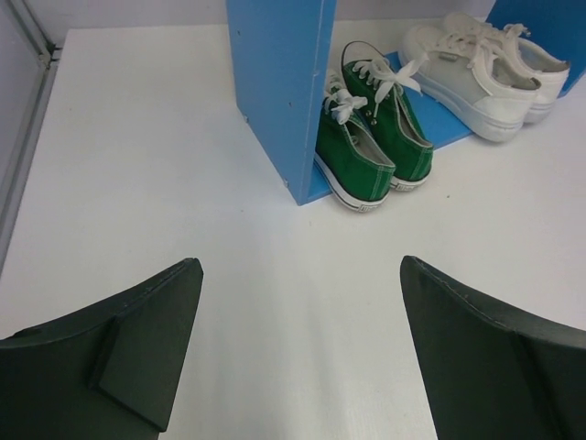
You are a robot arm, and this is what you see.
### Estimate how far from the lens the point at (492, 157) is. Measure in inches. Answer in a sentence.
The camera is separated from the point at (492, 157) by 20.3 inches.

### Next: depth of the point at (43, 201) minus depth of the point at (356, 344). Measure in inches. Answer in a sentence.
The extra depth of the point at (43, 201) over the point at (356, 344) is 2.5 inches.

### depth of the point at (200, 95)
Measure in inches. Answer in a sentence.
The depth of the point at (200, 95) is 21.4 inches.

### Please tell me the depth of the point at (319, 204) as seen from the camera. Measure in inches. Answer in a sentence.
From the lens, the point at (319, 204) is about 18.0 inches away.

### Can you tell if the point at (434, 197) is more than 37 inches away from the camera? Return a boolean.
false

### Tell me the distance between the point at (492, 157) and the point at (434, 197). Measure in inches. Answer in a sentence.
In the real scene, the point at (492, 157) and the point at (434, 197) are separated by 4.9 inches, point to point.

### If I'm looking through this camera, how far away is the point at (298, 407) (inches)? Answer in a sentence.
The distance from the camera to the point at (298, 407) is 13.5 inches.

